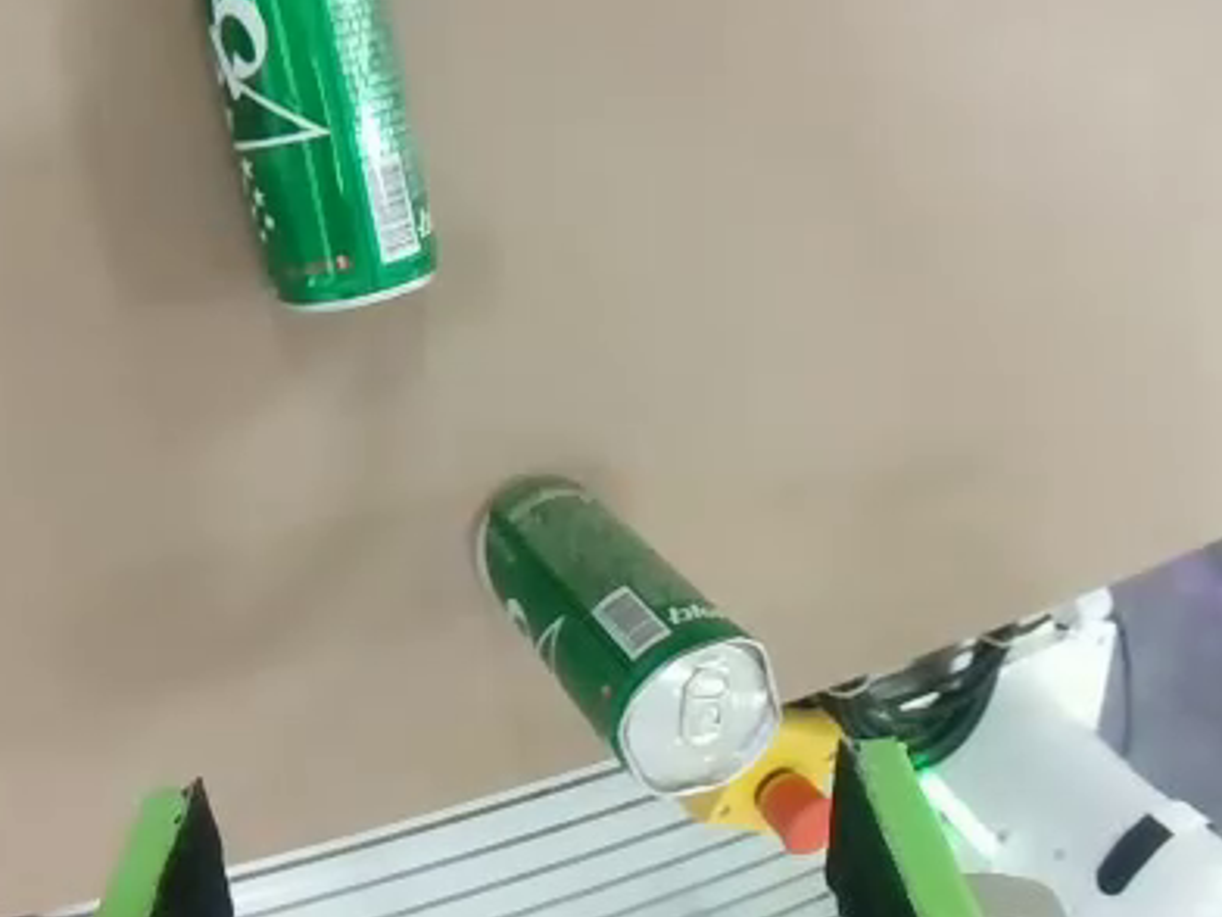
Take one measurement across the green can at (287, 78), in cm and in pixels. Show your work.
True size ~ 5.1 cm
Edge pixels: (223, 91), (394, 57)
Size in pixels = sqrt((394 - 223)**2 + (91 - 57)**2) = 174 px
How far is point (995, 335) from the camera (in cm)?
57.0
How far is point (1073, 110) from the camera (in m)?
0.536
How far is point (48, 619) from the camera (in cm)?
39.2
